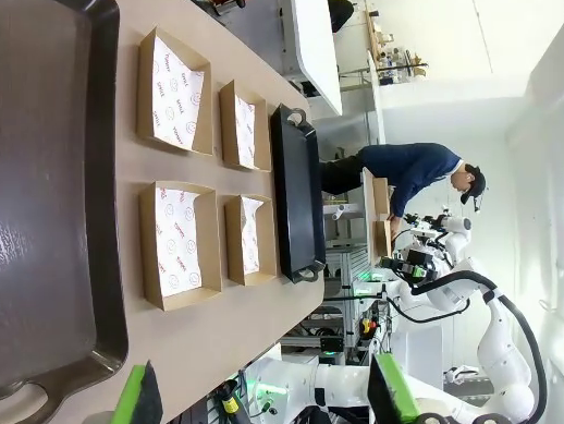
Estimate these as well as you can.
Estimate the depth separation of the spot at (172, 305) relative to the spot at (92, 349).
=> Approximately 11.3 centimeters.
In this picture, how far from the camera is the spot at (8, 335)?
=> Approximately 24.9 centimeters.
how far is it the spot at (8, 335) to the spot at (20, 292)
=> Approximately 3.7 centimeters.
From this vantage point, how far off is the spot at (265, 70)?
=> Approximately 84.8 centimeters.
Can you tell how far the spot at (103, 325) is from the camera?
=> Approximately 34.6 centimeters.
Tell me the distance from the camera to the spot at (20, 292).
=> Approximately 26.8 centimeters.
